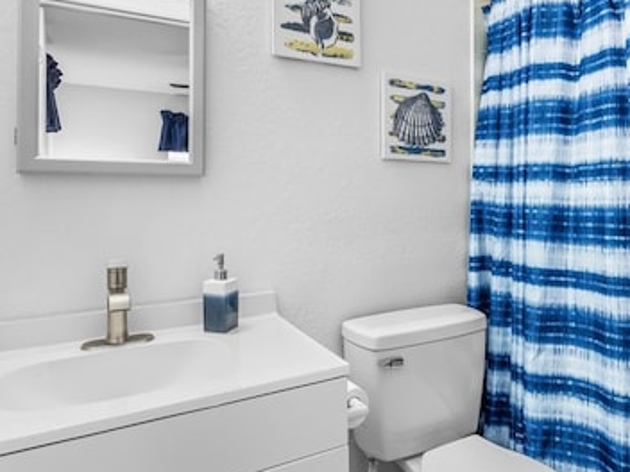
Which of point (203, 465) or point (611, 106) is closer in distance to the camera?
point (203, 465)

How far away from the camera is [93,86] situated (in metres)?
1.24

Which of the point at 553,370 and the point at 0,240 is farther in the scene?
the point at 553,370

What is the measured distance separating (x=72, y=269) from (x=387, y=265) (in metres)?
0.90

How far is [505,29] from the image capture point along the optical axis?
5.19 ft

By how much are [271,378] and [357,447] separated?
82 cm

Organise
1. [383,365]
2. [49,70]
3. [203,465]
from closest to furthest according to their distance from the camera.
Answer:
1. [203,465]
2. [49,70]
3. [383,365]

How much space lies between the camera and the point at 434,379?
58.7 inches

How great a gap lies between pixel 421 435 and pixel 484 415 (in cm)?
35

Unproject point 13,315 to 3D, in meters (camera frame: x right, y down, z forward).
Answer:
(-0.66, 0.17, 1.23)

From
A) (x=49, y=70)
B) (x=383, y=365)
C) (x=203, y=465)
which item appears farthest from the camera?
(x=383, y=365)

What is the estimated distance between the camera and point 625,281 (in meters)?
1.26

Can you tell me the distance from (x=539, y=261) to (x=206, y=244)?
3.27 feet

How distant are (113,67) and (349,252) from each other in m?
0.83

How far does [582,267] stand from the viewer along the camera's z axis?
1.36m

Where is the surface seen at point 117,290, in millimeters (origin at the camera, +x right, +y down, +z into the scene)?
(-441, 117, 1221)

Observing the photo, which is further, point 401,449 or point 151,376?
point 401,449

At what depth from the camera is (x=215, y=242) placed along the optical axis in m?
1.39

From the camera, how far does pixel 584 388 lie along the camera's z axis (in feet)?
4.55

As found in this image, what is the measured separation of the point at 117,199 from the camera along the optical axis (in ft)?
4.22

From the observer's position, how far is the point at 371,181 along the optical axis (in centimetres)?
159

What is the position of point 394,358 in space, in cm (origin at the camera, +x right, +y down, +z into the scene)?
(24, 35, 143)

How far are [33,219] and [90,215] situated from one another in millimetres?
112
